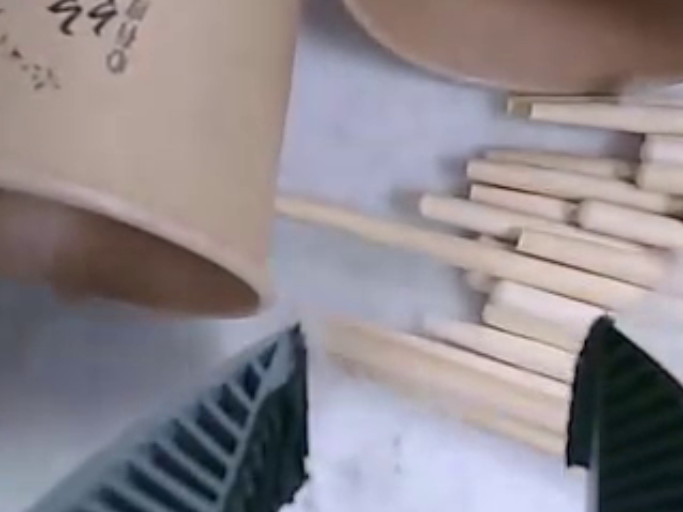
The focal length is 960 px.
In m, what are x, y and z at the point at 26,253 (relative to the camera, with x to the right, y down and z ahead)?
(-0.063, -0.001, 0.196)

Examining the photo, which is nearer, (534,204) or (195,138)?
(195,138)

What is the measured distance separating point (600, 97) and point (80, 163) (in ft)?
0.340

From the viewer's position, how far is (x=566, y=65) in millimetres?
188

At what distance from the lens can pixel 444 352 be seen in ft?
0.597

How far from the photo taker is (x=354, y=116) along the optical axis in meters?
0.197

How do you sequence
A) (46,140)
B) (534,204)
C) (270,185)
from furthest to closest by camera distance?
(534,204) → (270,185) → (46,140)

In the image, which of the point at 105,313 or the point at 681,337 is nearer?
the point at 681,337

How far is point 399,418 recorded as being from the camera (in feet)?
0.615

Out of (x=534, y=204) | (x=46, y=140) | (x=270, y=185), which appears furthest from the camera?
(x=534, y=204)

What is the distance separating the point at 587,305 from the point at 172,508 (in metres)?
0.104

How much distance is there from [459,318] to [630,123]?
49 millimetres

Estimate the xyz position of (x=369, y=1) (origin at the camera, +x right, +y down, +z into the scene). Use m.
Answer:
(0.005, -0.046, 0.170)

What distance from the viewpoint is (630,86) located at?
0.607 feet

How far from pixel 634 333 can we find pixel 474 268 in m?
0.031

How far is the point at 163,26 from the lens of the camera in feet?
0.468

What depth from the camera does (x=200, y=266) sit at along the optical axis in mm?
192

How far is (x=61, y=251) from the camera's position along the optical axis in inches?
7.79

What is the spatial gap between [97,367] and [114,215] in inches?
2.98

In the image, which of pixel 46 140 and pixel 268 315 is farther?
pixel 268 315

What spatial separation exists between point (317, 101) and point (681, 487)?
121mm

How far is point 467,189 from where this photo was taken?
0.191 meters

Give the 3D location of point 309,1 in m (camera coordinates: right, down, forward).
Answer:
(-0.007, -0.054, 0.203)
